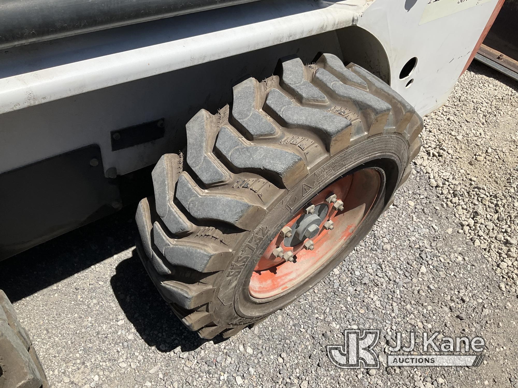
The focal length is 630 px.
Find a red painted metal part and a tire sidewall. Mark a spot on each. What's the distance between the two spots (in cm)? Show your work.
Red painted metal part: pixel (323, 242), depth ≈ 165.8 cm
Tire sidewall: pixel (287, 208), depth ≈ 130.0 cm
Gap across the image ≈ 14.7 cm
Depth gap = 165.8 - 130.0 = 35.8 cm
Total distance = √(gap across the image² + depth gap²) = √(14.7² + 35.8²) = 38.7 cm
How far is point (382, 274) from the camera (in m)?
1.706
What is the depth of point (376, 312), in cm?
163.3
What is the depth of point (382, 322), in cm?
161.8
